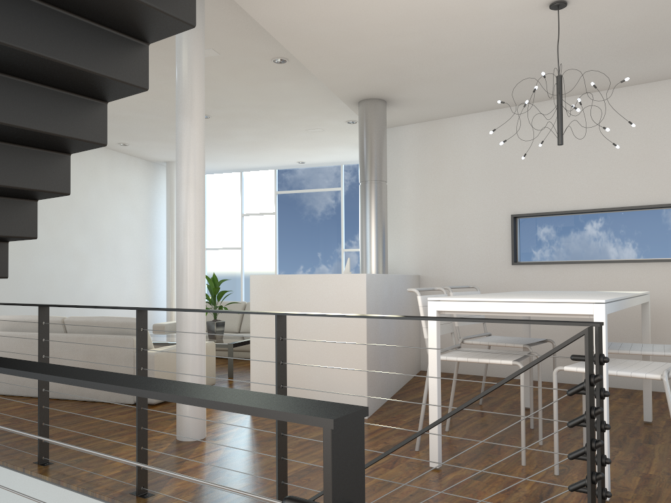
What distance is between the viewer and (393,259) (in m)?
5.30

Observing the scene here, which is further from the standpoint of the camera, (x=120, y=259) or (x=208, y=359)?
(x=120, y=259)

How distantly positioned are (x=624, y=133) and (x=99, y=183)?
5533 mm

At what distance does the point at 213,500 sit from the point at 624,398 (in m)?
2.94

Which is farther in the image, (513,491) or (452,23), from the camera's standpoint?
(452,23)

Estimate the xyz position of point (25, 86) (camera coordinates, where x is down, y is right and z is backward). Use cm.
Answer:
(-61, -105, -196)

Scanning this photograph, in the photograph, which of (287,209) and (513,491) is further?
(287,209)

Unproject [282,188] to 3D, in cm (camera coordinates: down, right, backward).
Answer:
(-112, -76, -840)

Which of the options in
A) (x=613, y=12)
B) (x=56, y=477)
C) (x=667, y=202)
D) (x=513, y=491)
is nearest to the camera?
(x=513, y=491)

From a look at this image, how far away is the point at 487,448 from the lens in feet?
9.05

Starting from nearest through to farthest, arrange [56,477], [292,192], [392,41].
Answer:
[56,477], [392,41], [292,192]

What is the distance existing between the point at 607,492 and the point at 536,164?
3.68m

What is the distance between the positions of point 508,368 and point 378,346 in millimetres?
1573

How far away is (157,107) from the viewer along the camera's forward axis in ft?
17.5

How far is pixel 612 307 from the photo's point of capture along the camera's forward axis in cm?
222

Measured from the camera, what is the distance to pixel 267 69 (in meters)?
4.39

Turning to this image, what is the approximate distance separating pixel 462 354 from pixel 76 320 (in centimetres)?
271

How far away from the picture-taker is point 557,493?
7.16 ft

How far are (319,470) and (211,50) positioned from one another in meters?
2.94

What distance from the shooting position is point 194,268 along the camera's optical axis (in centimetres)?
295

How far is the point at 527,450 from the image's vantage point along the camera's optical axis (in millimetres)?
2731

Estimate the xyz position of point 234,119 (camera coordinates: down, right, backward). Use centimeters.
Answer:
(-146, -100, -576)

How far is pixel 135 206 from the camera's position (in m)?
7.46
